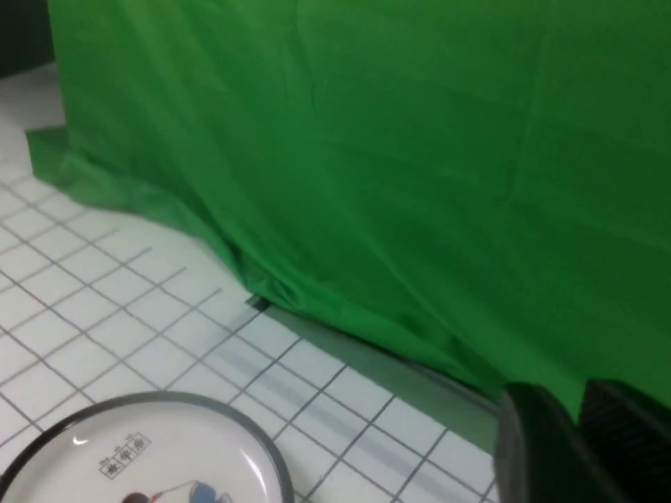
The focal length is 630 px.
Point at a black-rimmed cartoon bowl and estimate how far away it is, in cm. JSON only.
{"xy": [162, 446], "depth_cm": 44.5}
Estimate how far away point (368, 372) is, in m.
0.52
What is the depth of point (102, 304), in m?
0.55
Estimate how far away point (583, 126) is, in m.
0.39
